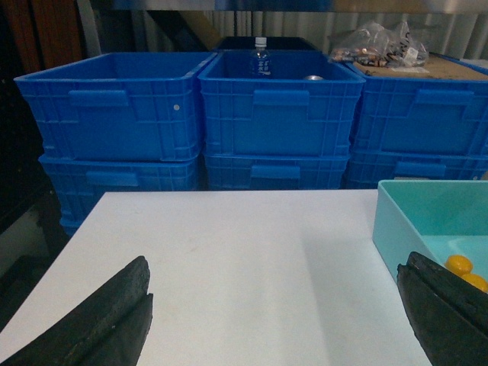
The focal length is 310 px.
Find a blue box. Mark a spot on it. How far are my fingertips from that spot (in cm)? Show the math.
Where the fingertips would meet: at (278, 259), depth ≈ 10.0 cm
Blue box: at (124, 107), depth ≈ 55.1 cm
Forward = object depth − fingertip depth = 55.1 − 10.0 = 45.1 cm
Right of the fingertips ≈ -23.6 cm
Down from the fingertips ≈ -17.2 cm
Straight-line distance = √(forward² + right² + down²) = √(45.1² + (-23.6)² + (-17.2)²) = 53.7 cm
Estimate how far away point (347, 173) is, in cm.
72.5
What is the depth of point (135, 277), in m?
0.089
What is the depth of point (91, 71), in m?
0.753
